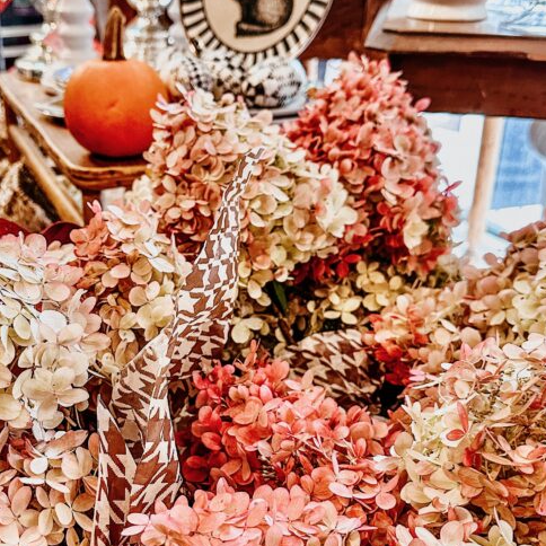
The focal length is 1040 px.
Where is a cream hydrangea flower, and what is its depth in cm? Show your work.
Location: (272, 197)
Edges: (156, 129), (334, 251)
Size in the image = √((334 − 156)² + (251 − 129)²) = 216 px
Real size ≈ 14.4 cm
Distance = focal length × real size / size in the image = 1040 × 14.4 / 216 = 69.3 cm
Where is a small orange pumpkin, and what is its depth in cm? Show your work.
Location: (112, 98)
Edges: (108, 157), (116, 7)
Size in the image = √((116 − 108)² + (157 − 7)²) = 150 px
Real size ≈ 15.6 cm
Distance = focal length × real size / size in the image = 1040 × 15.6 / 150 = 108.2 cm
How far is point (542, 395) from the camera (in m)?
0.515
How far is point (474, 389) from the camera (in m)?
0.533
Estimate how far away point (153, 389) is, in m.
0.517
